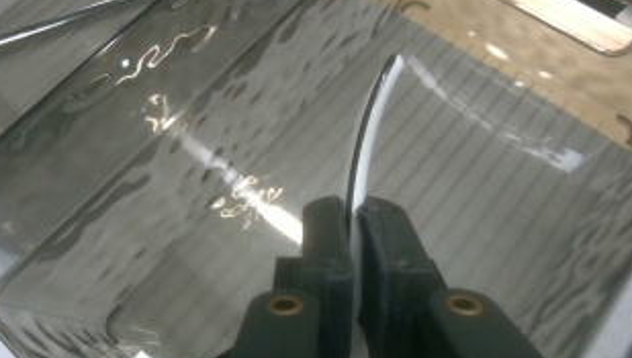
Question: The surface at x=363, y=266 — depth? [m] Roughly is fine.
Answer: About 0.09 meters.

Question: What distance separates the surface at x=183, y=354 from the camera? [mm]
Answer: 199 millimeters.

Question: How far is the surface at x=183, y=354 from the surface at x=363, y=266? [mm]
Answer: They're about 148 millimeters apart.

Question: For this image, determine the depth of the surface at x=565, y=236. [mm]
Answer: It's roughly 217 millimeters from the lens.

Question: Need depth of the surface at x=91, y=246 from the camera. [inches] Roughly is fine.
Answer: 6 inches from the camera.

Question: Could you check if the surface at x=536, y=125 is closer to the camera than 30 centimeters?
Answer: Yes.

